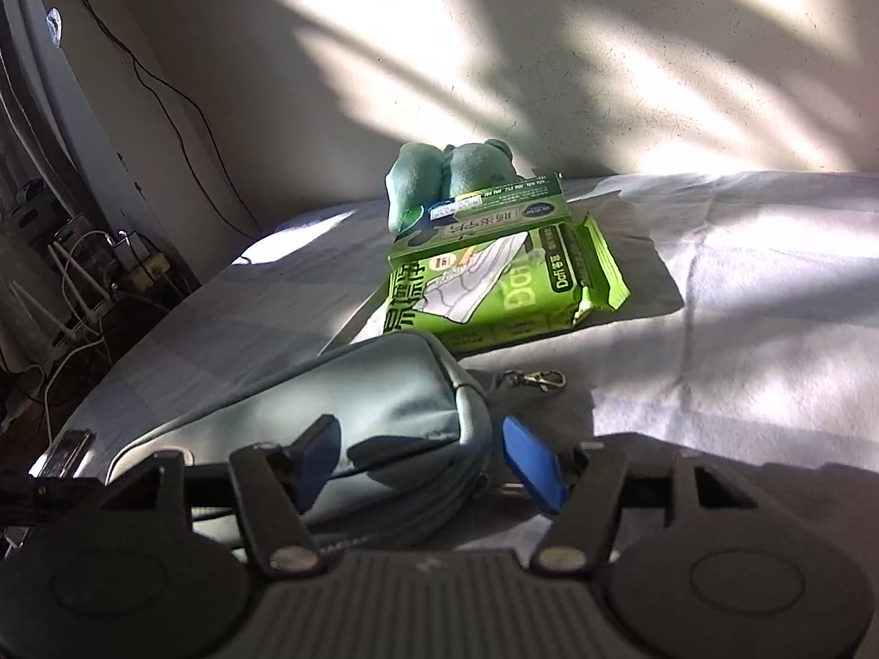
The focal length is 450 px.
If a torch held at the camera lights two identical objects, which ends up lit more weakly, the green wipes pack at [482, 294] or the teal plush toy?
The teal plush toy
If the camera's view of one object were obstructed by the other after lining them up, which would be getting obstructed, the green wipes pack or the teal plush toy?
The teal plush toy
